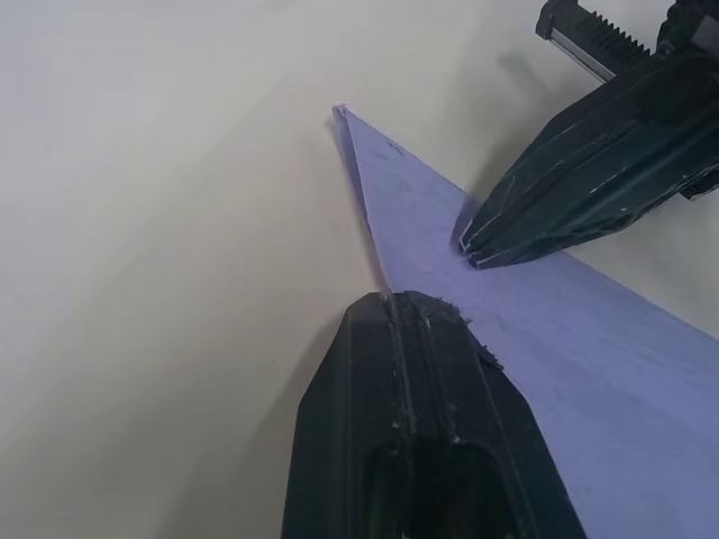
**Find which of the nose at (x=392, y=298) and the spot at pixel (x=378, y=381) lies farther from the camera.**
The nose at (x=392, y=298) sits farther back.

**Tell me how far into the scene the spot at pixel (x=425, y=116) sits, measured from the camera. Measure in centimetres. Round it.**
Approximately 15 centimetres.

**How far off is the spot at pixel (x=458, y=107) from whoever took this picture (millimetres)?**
The depth is 155 millimetres.

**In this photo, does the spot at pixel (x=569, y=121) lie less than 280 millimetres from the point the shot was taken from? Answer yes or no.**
yes

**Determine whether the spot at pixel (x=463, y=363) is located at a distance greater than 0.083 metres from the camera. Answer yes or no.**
no

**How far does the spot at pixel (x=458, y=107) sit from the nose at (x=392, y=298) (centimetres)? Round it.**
Around 10 centimetres, point to point.

